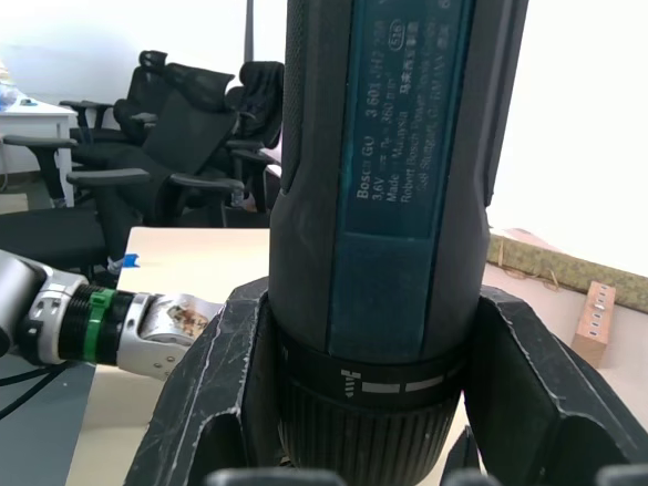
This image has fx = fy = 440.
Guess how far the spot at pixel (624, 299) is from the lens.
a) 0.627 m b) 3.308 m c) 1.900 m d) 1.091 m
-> a) 0.627 m
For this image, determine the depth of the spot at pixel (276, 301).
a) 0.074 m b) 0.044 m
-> a) 0.074 m
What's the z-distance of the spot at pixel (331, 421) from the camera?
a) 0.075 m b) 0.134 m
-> a) 0.075 m
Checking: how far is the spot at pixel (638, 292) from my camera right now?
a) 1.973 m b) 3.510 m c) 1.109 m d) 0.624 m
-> d) 0.624 m
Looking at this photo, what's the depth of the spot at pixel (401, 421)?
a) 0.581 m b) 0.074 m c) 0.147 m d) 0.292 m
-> b) 0.074 m
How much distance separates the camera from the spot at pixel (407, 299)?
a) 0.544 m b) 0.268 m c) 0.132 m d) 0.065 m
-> d) 0.065 m
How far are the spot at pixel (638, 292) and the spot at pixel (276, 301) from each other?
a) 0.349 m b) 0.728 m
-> b) 0.728 m
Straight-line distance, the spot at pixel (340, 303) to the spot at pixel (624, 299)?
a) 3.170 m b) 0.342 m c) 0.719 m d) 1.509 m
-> c) 0.719 m
